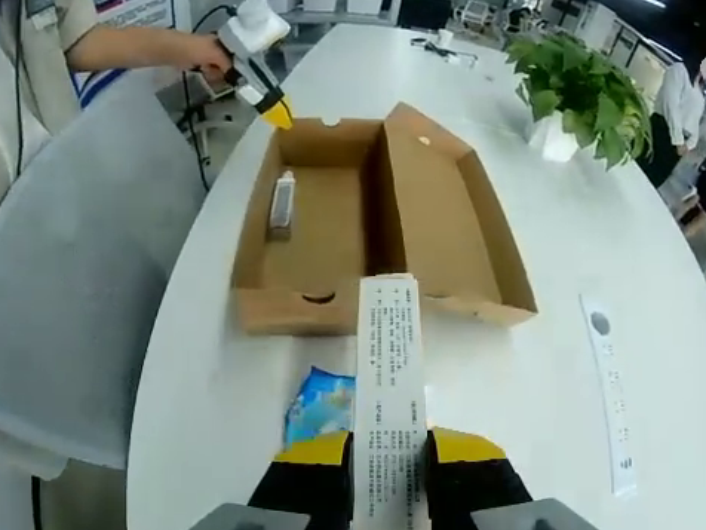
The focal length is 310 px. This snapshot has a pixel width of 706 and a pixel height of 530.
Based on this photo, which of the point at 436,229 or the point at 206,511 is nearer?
the point at 206,511

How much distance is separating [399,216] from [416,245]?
37mm

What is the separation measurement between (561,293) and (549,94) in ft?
1.228

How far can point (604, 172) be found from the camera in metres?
0.619

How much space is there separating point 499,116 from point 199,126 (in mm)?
1831

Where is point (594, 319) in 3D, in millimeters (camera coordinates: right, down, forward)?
(345, 72, 348)

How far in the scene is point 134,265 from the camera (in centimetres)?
30.5

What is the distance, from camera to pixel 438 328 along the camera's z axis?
33.3 centimetres

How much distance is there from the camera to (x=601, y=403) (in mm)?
274

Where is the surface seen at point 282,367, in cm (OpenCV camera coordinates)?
(-7.3, 10.1, 29.9)

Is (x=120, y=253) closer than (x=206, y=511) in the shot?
No

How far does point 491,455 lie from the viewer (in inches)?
2.94

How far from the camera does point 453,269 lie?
311mm

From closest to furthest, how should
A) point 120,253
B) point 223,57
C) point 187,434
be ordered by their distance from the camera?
point 187,434, point 120,253, point 223,57

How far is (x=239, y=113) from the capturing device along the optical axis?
196.9cm

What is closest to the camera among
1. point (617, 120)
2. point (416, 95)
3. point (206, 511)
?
point (206, 511)

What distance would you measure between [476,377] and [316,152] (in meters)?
0.383

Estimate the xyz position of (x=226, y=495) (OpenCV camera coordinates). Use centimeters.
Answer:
(-12.7, 20.9, 21.7)

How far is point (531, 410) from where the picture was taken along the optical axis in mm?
276

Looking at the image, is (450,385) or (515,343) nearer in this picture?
(450,385)

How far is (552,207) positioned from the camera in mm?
485

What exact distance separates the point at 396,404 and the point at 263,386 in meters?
0.217

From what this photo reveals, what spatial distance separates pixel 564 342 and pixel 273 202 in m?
0.420
